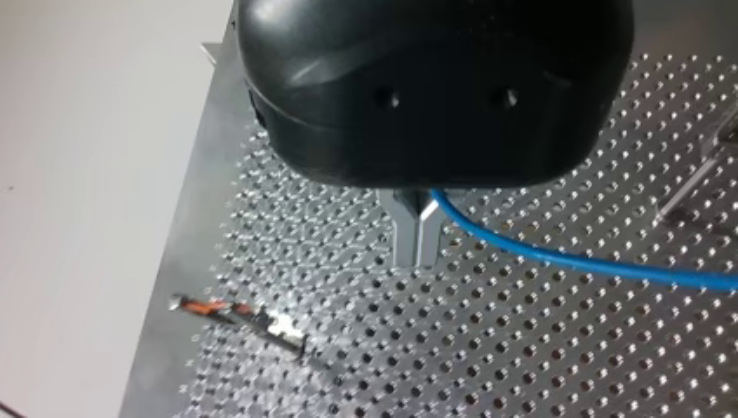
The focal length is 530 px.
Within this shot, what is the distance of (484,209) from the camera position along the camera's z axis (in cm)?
43.9

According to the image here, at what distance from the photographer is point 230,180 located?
48.4 centimetres

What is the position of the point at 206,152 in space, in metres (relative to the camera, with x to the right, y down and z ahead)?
(-0.157, -0.064, 0.498)

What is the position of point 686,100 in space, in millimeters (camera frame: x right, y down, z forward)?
(265, -102, 449)

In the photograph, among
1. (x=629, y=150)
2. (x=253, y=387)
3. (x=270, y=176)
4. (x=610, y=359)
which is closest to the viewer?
(x=610, y=359)

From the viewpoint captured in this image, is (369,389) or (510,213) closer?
(369,389)

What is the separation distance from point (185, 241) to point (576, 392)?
34.0 cm

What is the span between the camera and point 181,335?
437 mm

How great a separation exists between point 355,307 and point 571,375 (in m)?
0.168

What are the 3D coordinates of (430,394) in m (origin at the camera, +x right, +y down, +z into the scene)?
(0.042, 0.129, 0.393)

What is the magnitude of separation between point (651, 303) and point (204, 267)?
0.357 meters

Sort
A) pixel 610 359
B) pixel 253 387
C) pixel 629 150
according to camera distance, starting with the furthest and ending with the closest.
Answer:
pixel 629 150, pixel 253 387, pixel 610 359

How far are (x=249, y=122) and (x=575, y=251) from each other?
0.312 metres

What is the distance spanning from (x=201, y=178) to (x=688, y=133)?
42.3cm

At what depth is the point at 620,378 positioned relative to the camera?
0.379 metres

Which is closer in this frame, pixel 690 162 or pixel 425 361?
pixel 425 361

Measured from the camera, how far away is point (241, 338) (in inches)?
16.88

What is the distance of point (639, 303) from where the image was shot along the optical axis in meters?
0.395

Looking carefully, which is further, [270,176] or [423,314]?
[270,176]

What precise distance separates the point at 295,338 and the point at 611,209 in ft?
0.898

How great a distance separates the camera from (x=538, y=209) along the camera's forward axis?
0.432 meters

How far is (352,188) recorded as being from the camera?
46.3 centimetres

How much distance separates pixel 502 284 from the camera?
414 millimetres
